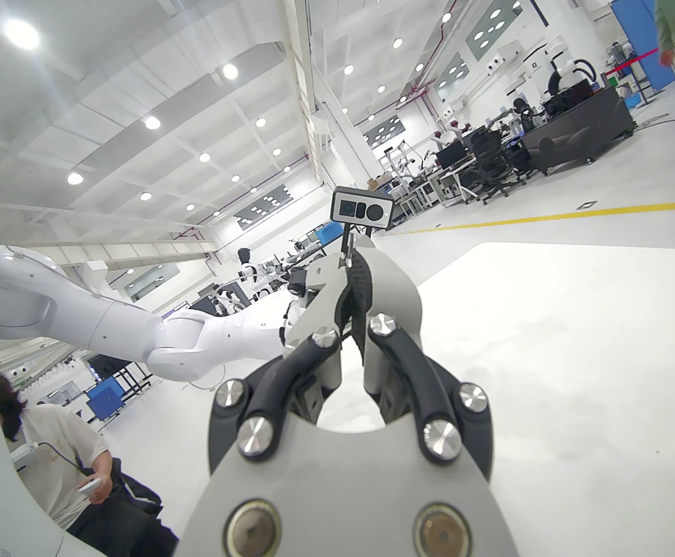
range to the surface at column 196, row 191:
5.15m
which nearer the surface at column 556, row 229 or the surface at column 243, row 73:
the surface at column 556, row 229
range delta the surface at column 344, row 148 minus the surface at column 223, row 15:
2.03m
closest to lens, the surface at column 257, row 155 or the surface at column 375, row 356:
the surface at column 375, row 356
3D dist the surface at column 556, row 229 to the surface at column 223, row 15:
3.73m
